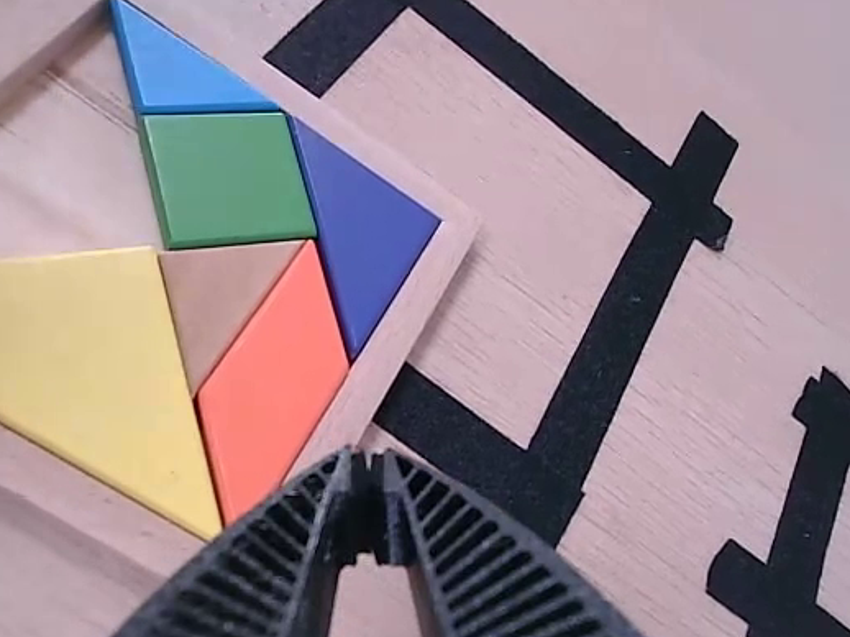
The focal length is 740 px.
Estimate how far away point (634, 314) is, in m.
0.227
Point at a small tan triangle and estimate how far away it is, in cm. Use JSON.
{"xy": [215, 284], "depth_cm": 17.1}
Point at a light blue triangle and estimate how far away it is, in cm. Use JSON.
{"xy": [171, 79], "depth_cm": 18.6}
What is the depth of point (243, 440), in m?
0.162
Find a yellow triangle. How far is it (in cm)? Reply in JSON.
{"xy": [59, 345], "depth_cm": 15.4}
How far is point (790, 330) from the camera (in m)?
0.249
